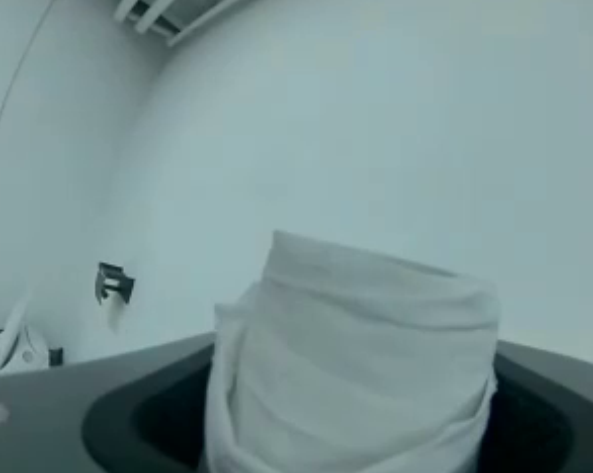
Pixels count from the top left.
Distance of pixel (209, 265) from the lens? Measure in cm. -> Pixel (209, 265) sits about 89.4 cm away.
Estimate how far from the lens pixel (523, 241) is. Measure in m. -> Approximately 0.370 m.
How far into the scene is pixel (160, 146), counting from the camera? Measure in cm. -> Around 161.4 cm.
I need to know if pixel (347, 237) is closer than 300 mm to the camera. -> No.
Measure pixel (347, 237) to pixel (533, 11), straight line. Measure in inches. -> Estimated: 25.6 in.
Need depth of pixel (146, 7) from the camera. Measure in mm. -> I'd estimate 2134 mm.
